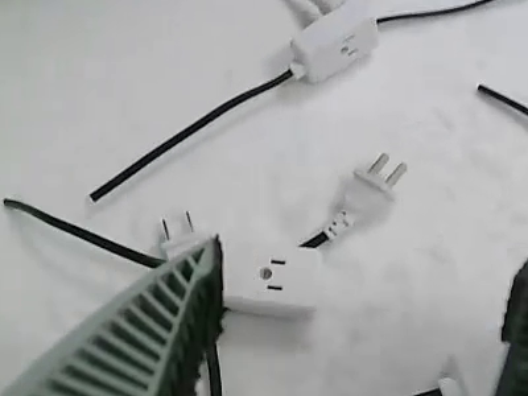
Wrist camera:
- Would the plug @ (342, 37) go between two walls 2 in apart?
A. No
B. Yes
- B
- how long the plug @ (342, 37) in real life
A. 1.9 in
B. 4.2 in
- A
- At what distance from the camera does the plug @ (342, 37) appear?
A. 24.7 in
B. 12.1 in
- B
